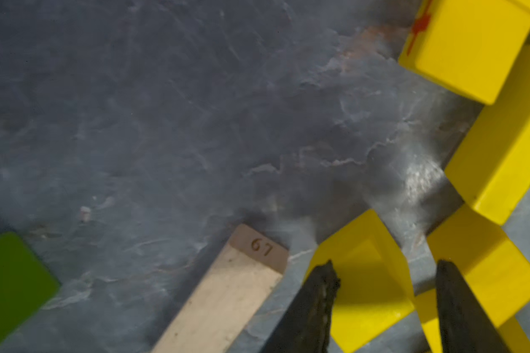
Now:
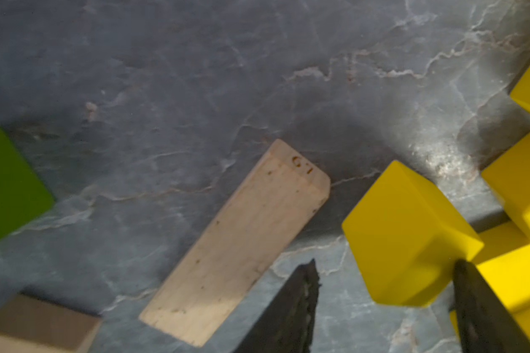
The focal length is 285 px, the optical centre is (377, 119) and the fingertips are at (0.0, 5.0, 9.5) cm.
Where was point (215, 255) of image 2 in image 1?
[190, 329]
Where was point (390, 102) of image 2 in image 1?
[337, 186]
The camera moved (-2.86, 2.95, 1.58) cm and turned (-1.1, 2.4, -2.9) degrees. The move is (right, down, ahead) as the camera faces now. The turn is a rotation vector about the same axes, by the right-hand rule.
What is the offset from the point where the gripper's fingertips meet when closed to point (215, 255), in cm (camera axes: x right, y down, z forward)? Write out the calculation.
Same point in image 1: (190, 329)
Lens distortion: small, but non-square pixels can throw off triangulation
Depth ≈ 9.7 cm
Right of the camera ≈ -5.5 cm
Down from the camera ≈ 4.3 cm
From the fingertips = (right, down, depth) - fingertips = (-5.5, 4.3, 9.7) - (0.0, 5.0, 9.5) = (-5.5, -0.7, 0.2) cm
Between the fingers? no
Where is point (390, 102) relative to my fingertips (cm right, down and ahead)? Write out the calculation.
Same point in image 1: (337, 186)
Lens distortion: small
Corrected for the turn = (337, 186) rotated by (1.1, -2.4, 2.9) degrees = (322, 178)
Parallax in y = 178 - 102 = 76 px
Pixels from centre = 178 - 119 = 59 px
Depth = (focal length * move down - pixels from centre * move ahead) / parallax = (285 * 2.95 - 59 * 1.58) / 76 = (840.75 - 93.22) / 76 = 747.53 / 76 = 9.8 cm
Right of the camera = (x - centre x) * depth / focal length = (390 - 377) * 9.8 / 285 = 0.4 cm
Down from the camera = (y - centre y) * depth / focal length = (102 - 119) * 9.8 / 285 = -0.6 cm
From the fingertips = (right, down, depth) - fingertips = (0.4, -0.6, 9.8) - (0.0, 5.0, 9.5) = (0.4, -5.6, 0.3) cm
Between the fingers? no
